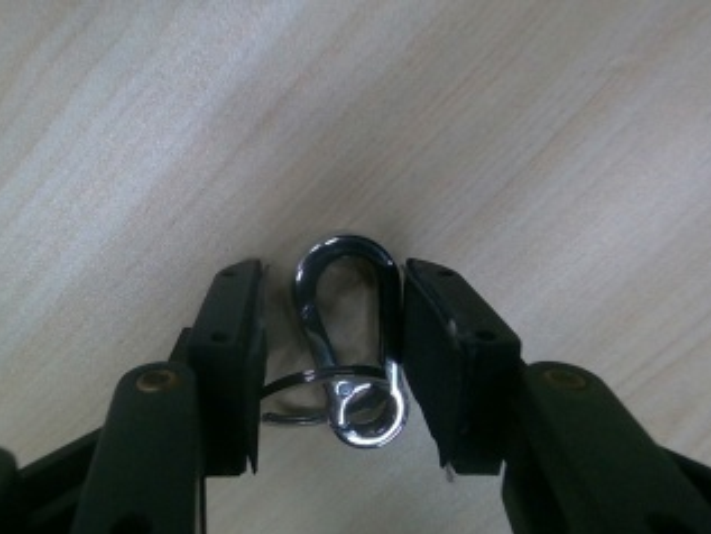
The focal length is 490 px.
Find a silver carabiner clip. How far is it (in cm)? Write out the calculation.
Pixel: (364, 387)
Endpoints: (329, 423), (378, 246)
Span in the image = √((378 − 329)² + (423 − 246)²) = 184 px
Actual span ≈ 3.8 cm
Distance from the camera = focal length × actual span / span in the image = 490 × 3.8 / 184 = 10.1 cm
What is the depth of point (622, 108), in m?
0.102
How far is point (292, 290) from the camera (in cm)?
9.9
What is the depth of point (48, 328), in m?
0.107
